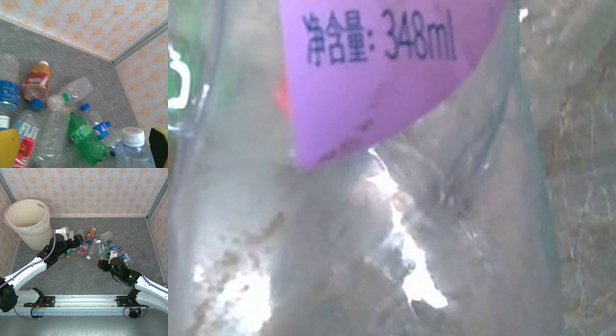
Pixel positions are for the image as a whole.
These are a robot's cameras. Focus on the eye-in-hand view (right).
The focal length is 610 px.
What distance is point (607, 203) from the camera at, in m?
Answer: I'd estimate 0.237 m.
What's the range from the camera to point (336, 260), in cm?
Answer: Depth: 6.2 cm.
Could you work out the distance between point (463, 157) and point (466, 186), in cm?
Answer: Somewhere around 0.3 cm.
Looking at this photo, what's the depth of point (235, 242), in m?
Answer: It's 0.062 m away.
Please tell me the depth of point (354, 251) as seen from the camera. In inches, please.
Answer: About 2.5 in.
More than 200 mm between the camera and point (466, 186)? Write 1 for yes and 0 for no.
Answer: 0
